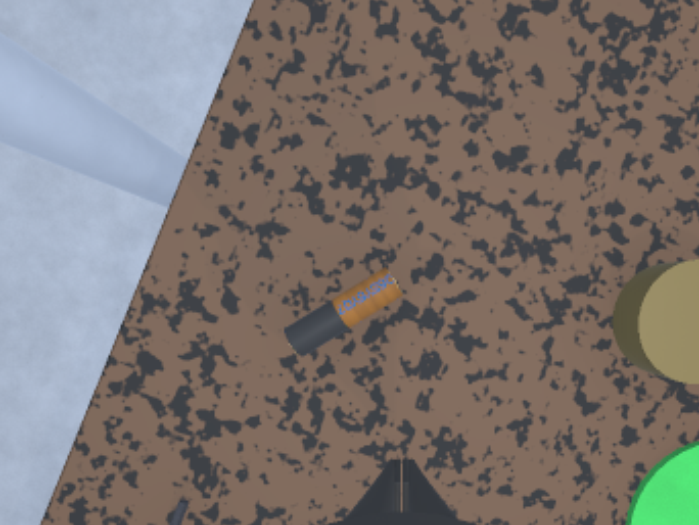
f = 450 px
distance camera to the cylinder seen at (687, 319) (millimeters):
164
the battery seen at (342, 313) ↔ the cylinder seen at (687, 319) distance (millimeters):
141
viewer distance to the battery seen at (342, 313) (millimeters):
185
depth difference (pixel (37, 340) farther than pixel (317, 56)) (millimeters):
790
